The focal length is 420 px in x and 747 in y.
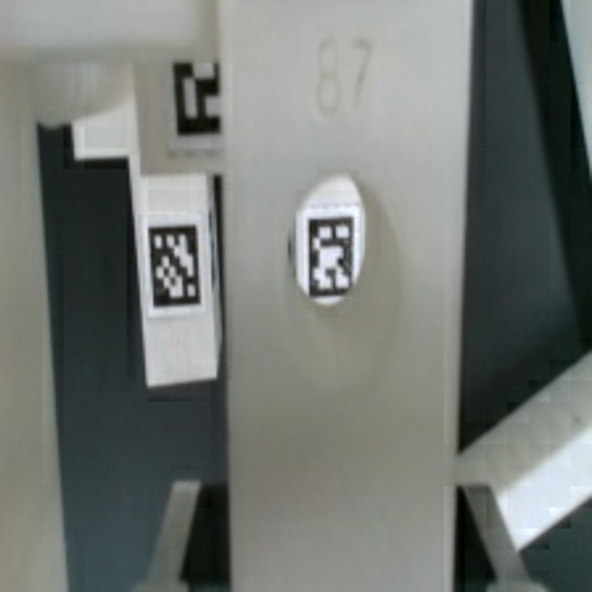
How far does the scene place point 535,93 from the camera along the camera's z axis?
203 millimetres

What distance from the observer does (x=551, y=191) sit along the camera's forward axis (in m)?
0.211

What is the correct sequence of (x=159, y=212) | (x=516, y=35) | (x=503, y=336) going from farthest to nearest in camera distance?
1. (x=503, y=336)
2. (x=516, y=35)
3. (x=159, y=212)

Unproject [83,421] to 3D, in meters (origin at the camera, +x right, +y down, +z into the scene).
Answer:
(-0.116, 0.039, 0.223)

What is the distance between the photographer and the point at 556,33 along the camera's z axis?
200 millimetres

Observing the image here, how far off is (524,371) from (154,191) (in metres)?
0.195

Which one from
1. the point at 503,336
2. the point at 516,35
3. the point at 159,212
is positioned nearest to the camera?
the point at 159,212

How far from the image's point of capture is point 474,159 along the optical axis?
0.207 meters

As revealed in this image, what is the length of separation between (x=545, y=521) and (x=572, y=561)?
0.049 metres

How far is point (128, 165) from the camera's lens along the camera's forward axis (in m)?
0.203

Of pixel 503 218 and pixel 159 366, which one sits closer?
pixel 159 366

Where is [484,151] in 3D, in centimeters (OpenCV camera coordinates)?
(9.1, -3.9, 20.6)

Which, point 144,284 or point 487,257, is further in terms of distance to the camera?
point 487,257

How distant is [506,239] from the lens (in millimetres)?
214

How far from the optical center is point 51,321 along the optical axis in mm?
214

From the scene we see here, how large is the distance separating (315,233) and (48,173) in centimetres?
13.1

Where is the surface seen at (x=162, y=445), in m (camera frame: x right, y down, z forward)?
(-0.075, 0.047, 0.226)

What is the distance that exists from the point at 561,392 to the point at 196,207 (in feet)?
0.639

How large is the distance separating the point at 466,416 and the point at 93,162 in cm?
20.6

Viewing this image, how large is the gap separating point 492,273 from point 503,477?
0.192 feet

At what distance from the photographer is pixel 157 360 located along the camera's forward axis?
0.612 feet

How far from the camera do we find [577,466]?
214 mm

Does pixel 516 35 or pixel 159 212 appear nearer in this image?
pixel 159 212
